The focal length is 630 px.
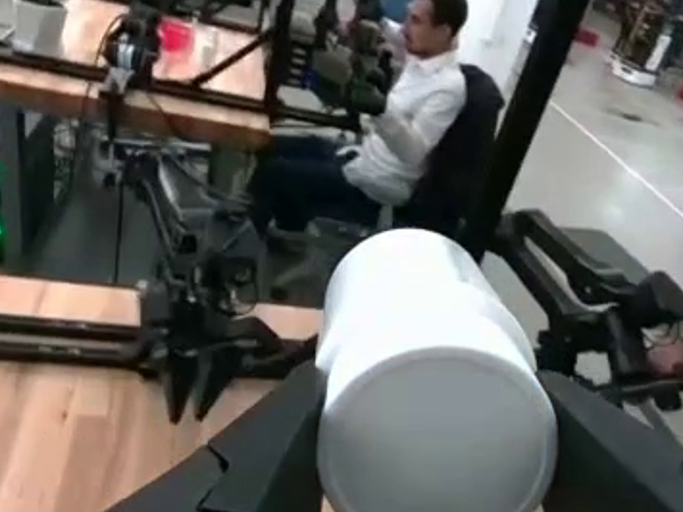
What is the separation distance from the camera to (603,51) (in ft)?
19.07

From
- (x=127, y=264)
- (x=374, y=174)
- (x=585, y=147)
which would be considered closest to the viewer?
(x=374, y=174)

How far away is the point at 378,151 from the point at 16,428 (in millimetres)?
1468

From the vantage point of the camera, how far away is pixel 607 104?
5.32 meters

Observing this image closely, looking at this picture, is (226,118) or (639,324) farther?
(226,118)

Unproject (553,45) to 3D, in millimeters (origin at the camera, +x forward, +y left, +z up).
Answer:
(685, -234, 231)

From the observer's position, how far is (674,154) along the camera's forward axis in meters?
4.96

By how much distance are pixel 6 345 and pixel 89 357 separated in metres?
0.10

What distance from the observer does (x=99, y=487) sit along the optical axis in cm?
71.5

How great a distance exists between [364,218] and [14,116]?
1100 millimetres

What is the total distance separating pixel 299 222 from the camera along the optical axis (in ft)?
7.12

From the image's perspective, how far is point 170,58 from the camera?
2.00 meters

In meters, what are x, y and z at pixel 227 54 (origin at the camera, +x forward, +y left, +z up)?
(2.135, 0.371, 0.664)

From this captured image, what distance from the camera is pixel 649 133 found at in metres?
5.07

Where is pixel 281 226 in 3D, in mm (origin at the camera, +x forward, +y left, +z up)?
(2163, 200, 99)

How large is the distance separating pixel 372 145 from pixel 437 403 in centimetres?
199.1

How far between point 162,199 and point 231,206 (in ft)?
0.45

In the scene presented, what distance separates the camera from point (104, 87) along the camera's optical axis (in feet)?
5.79

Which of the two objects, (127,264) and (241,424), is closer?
(241,424)

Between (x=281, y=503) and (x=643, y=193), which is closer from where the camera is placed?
(x=281, y=503)

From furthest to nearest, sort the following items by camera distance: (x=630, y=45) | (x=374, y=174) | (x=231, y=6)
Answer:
(x=630, y=45)
(x=231, y=6)
(x=374, y=174)

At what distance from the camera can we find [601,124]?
16.661 feet

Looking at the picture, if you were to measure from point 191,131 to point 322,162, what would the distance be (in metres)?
0.47
